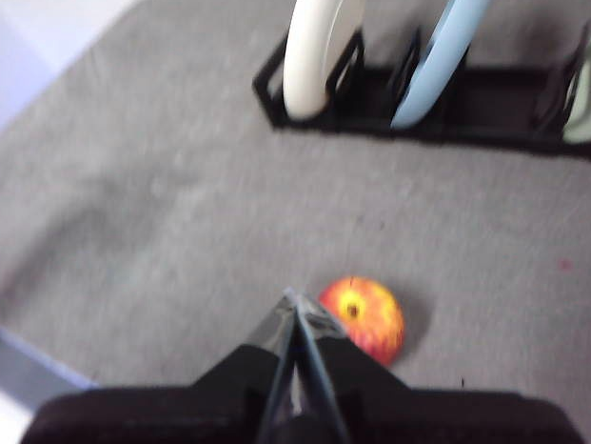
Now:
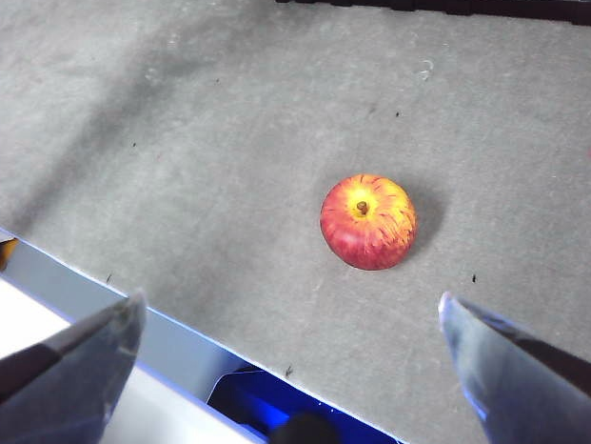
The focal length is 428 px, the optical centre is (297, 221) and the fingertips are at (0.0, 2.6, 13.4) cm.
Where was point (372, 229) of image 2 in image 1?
[363, 331]
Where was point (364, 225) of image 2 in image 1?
[355, 326]
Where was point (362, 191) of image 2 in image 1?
[352, 295]
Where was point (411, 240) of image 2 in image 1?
[400, 342]
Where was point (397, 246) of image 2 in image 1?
[386, 348]
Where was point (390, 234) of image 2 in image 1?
[380, 336]
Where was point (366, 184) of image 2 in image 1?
[356, 288]
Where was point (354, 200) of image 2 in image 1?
[345, 303]
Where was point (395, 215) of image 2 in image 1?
[384, 318]
